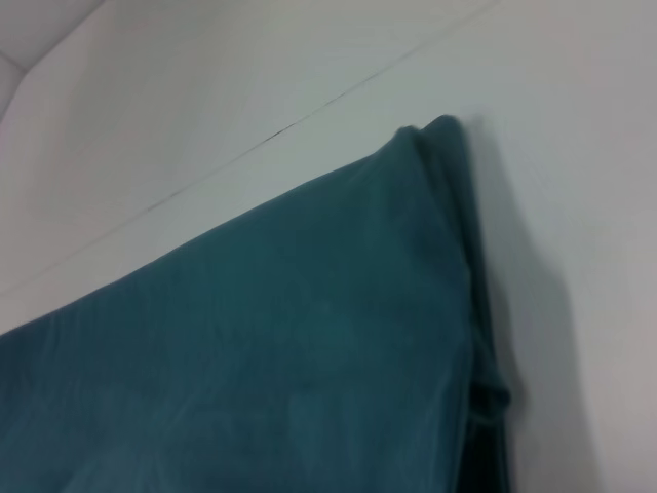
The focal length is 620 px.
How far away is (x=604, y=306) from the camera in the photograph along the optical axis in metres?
0.233

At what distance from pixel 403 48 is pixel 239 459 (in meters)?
0.266

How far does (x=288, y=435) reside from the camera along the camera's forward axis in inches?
11.41

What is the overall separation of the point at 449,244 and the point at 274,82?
0.273m

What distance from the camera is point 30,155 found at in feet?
2.790

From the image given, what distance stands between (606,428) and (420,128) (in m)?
0.193

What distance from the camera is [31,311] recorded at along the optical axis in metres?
0.575

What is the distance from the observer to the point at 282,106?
0.466 meters

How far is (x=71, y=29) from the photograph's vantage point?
1.056 meters

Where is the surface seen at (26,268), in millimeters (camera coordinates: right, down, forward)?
(-315, 19, 642)

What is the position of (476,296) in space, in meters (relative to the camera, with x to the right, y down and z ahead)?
(0.060, 0.020, 0.262)

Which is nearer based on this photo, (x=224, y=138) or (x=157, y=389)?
(x=157, y=389)

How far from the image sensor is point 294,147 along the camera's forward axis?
0.426 metres

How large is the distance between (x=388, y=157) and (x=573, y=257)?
4.30 inches

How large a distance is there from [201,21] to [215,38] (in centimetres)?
6.9

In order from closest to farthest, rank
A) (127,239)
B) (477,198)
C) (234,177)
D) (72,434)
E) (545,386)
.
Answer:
(545,386) < (477,198) < (72,434) < (234,177) < (127,239)

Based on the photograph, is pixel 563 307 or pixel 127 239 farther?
pixel 127 239

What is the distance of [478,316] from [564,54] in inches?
5.65

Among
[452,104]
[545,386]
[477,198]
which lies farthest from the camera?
[452,104]

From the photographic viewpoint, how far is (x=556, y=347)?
0.235m

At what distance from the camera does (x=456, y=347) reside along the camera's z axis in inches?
9.68

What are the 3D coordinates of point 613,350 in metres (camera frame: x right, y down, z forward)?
(0.099, 0.036, 0.223)

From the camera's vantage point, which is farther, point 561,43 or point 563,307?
point 561,43
